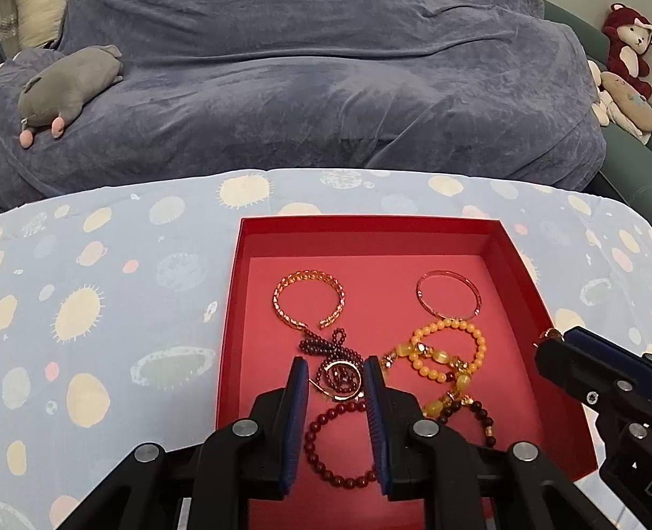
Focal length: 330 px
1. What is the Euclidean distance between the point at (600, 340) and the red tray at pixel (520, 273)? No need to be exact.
15 centimeters
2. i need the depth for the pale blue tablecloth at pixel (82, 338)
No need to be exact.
23 centimeters
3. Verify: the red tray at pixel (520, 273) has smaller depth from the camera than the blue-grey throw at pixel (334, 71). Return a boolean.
true
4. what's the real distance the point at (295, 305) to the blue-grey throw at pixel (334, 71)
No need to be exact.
79 centimeters
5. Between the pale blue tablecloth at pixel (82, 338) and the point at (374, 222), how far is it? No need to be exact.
29 centimeters
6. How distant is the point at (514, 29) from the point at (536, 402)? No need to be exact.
137 centimeters
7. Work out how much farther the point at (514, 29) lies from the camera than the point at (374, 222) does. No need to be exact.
60 centimeters
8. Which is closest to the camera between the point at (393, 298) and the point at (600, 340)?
the point at (600, 340)
